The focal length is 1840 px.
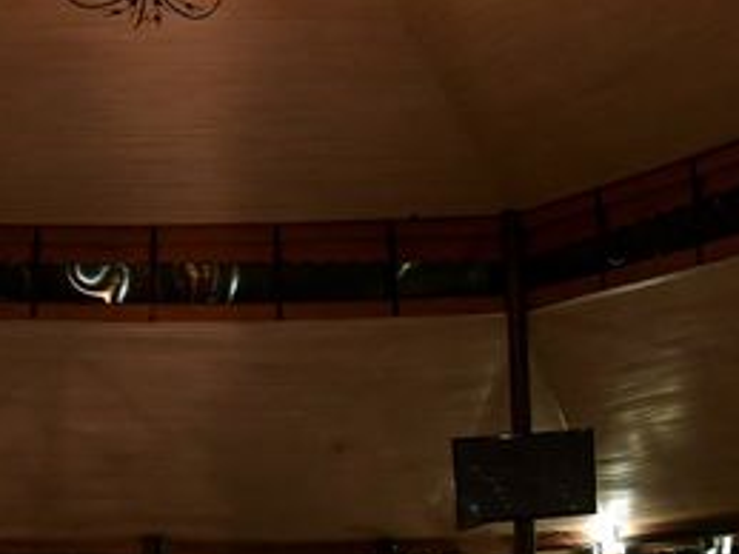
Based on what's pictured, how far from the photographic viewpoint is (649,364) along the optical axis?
52.9 ft

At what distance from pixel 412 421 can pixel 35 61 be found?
16.9 ft

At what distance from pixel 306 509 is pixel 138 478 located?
176 centimetres

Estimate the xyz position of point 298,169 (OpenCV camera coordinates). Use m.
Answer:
(-0.61, -0.91, 15.68)

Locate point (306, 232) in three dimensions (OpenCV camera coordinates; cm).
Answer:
(-55, -39, 1624)

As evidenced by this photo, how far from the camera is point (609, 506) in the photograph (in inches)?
722

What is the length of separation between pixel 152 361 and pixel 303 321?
1.40 metres

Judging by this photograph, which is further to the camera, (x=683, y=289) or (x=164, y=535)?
(x=164, y=535)

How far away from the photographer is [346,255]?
53.3 ft

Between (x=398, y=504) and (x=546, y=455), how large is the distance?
2.64 meters

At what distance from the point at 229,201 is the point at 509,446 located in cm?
320

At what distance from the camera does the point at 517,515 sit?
1594cm

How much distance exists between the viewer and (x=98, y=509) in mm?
17795

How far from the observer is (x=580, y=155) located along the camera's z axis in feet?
50.5

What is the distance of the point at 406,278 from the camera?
642 inches

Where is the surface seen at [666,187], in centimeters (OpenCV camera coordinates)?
(239, -73, 1527)

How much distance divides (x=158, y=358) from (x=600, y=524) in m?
5.09

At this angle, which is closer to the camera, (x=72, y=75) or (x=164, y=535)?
(x=72, y=75)

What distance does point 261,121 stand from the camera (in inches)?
596

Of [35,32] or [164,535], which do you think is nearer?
[35,32]

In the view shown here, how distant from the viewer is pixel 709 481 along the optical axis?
56.9 ft
